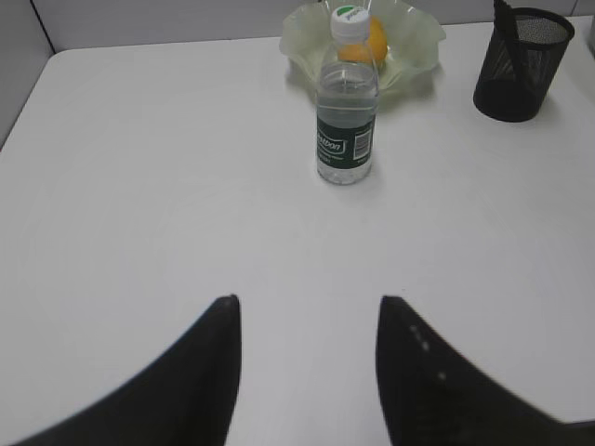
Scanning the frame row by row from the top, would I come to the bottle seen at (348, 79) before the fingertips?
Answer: yes
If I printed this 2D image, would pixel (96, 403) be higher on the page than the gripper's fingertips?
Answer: no
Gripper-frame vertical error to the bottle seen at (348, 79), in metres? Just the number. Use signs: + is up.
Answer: 0.037
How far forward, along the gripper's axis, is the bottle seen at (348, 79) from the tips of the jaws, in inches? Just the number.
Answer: 12.4
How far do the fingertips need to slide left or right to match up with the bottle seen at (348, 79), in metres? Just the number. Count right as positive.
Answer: 0.039
